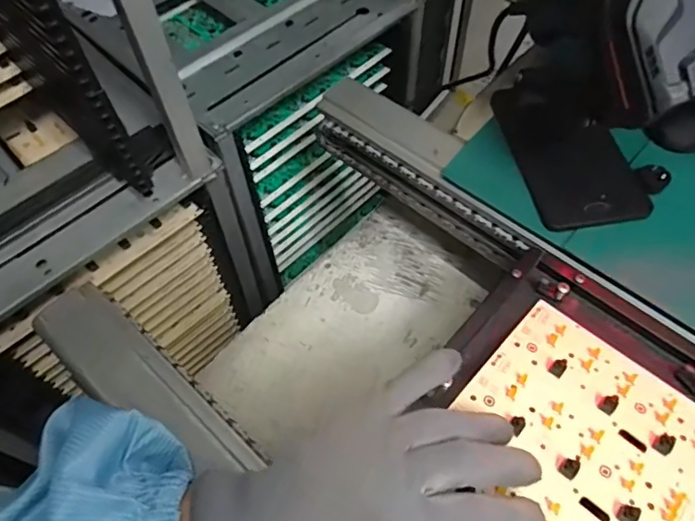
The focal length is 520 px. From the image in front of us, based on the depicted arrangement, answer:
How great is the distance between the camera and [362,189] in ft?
2.679

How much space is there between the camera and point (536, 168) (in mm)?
415

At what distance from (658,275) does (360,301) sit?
26.6cm

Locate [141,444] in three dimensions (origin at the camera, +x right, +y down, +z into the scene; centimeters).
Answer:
(-11.2, 10.0, 28.5)

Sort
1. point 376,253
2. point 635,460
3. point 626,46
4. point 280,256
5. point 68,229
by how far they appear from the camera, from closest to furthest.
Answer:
point 626,46, point 635,460, point 68,229, point 376,253, point 280,256

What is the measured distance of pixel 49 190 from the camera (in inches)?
18.01

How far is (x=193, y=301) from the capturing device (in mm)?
629

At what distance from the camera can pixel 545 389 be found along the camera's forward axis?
32.7 centimetres

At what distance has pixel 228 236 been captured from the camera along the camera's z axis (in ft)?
1.805

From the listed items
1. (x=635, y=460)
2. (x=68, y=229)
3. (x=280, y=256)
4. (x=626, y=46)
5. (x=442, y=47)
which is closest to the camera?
(x=626, y=46)

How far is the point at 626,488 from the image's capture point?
0.292m

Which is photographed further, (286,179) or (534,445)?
(286,179)

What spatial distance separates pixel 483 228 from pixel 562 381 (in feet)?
0.444

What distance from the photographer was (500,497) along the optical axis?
264mm

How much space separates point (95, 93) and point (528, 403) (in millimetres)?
342

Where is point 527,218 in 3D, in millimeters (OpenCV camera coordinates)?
(136, -31, 395)

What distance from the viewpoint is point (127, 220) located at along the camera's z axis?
0.441 m

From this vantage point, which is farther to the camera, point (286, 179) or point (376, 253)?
point (286, 179)

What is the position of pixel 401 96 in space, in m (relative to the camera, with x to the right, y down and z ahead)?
(0.071, -0.218, 0.697)

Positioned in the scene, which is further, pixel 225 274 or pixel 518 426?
pixel 225 274

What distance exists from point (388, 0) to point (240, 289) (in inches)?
15.37

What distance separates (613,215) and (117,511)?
0.367 m

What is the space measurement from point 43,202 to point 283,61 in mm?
281
